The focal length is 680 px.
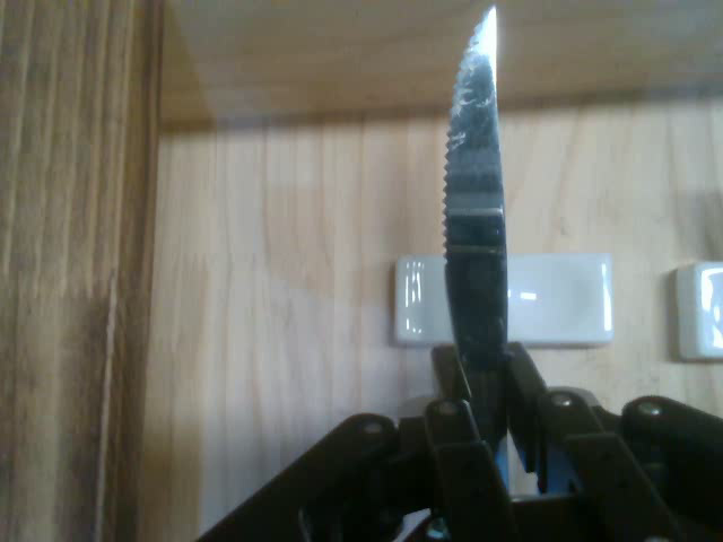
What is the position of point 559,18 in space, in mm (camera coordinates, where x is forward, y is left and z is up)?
(206, -59, 75)

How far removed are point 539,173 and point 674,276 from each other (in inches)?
2.34

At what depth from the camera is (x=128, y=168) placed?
17.2cm

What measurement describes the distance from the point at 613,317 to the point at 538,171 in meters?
0.06

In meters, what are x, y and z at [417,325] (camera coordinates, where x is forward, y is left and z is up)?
(0.239, -0.019, -0.020)

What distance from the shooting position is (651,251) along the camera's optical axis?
0.799ft

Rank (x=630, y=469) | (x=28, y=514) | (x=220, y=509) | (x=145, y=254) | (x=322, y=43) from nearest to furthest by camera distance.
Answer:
(x=630, y=469)
(x=28, y=514)
(x=145, y=254)
(x=322, y=43)
(x=220, y=509)

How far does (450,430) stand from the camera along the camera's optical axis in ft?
0.42

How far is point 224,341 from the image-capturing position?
264mm

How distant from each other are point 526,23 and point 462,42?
2.0 centimetres

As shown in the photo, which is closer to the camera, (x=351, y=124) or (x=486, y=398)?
(x=486, y=398)

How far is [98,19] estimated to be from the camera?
17.8 centimetres

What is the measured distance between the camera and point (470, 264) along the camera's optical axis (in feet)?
0.54

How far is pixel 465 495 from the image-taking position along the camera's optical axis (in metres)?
0.10

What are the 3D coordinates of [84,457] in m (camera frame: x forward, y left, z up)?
(0.154, 0.062, -0.042)

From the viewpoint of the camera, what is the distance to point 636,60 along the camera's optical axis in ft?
0.76

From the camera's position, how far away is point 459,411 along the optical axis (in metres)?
0.14

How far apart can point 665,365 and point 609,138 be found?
0.275ft

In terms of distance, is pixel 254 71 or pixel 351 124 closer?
pixel 254 71

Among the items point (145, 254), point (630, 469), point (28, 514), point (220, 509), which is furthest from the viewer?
point (220, 509)

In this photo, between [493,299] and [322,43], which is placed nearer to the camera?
[493,299]

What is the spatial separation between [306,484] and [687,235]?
0.18 meters

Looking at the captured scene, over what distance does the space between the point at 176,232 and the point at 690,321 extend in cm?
19.2
